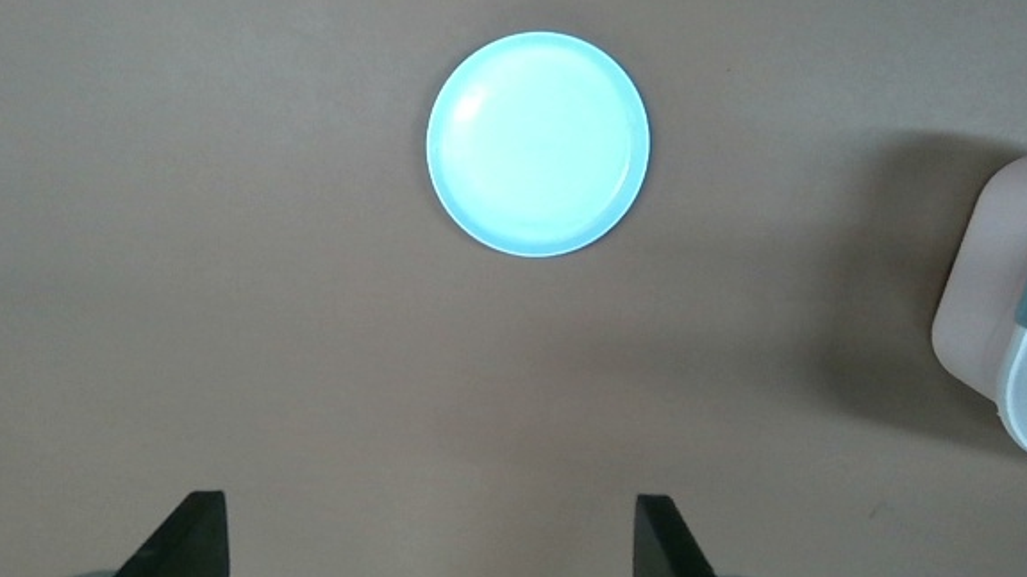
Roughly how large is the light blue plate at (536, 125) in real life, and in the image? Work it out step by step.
True size ≈ 18.6 cm
Opposite edges: (538, 33), (538, 256)
Size in the image = 256 − 33 = 223 px
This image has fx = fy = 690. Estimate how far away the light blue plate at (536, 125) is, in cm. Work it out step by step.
Distance = focal length × true size / size in the image = 690 × 18.6 / 223 = 57.6 cm
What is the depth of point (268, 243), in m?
0.63
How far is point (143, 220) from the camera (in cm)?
63.3
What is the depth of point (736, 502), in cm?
63.6
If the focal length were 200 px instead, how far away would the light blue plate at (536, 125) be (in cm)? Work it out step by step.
Distance = focal length × true size / size in the image = 200 × 18.6 / 223 = 16.7 cm
